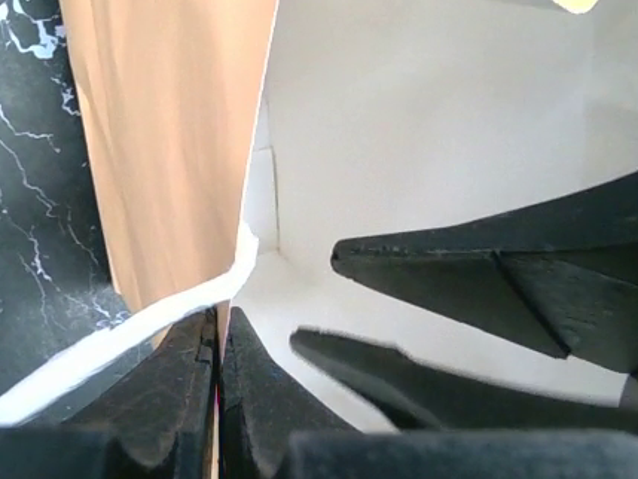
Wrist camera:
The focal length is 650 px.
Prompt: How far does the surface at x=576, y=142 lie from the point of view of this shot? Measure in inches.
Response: Approximately 11.2in

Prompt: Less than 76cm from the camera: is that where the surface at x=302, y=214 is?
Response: Yes

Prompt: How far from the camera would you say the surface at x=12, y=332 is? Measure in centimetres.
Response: Approximately 36.7cm

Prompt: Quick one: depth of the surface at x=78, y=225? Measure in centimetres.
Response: Approximately 37.9cm

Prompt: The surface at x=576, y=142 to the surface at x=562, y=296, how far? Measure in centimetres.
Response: Approximately 16.3cm

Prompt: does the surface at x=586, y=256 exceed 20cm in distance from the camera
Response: No

